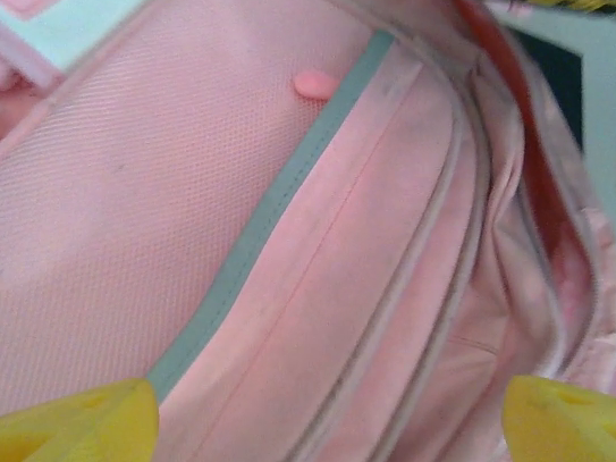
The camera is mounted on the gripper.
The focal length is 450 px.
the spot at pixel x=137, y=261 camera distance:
5.8 in
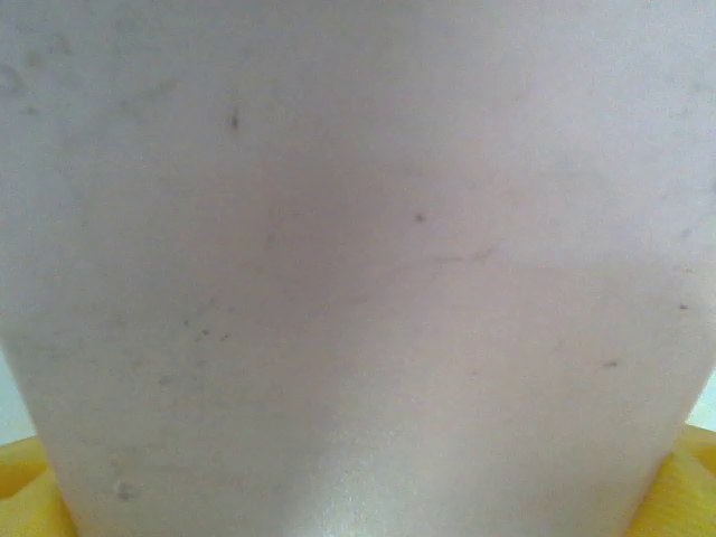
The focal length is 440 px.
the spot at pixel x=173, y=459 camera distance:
2.3 in
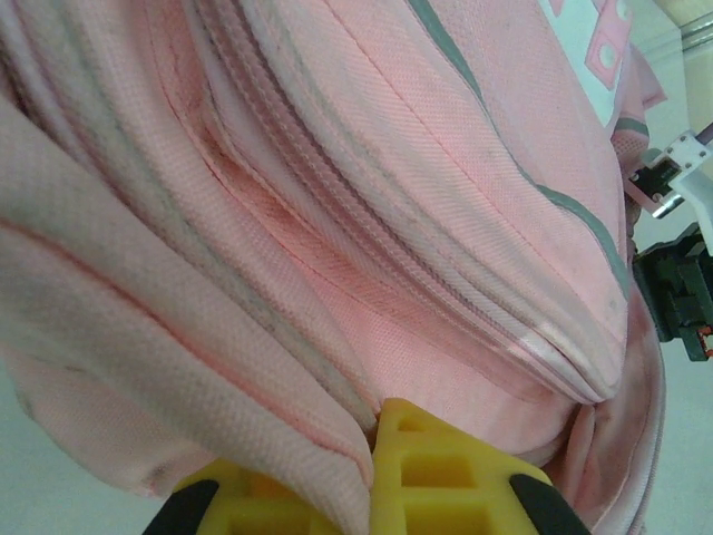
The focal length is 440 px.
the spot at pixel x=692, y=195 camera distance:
10.4 in
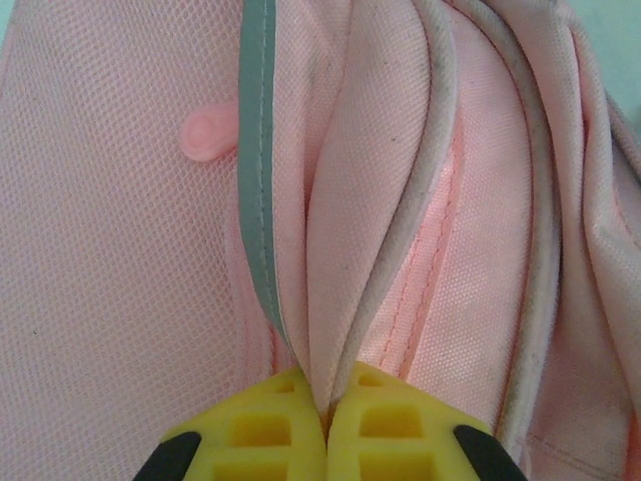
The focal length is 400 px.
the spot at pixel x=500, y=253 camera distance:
4.5 in
